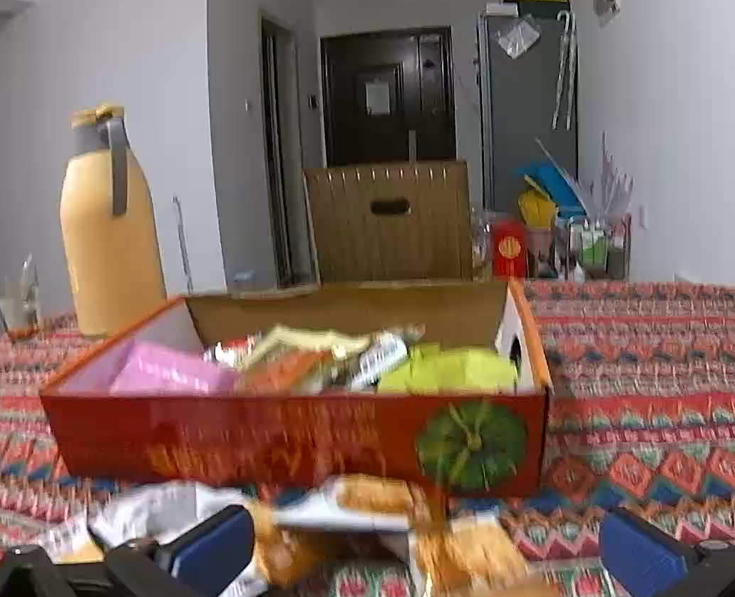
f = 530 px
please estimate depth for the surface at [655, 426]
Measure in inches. Depth: 12.7 inches.
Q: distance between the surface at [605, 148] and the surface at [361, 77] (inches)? Around 117.8 inches.
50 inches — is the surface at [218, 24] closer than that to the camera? no
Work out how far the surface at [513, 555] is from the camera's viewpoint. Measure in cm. Roughly 19.6 centimetres from the viewpoint.
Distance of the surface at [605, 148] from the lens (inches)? Approximately 87.4 inches.
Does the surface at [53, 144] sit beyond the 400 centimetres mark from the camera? no
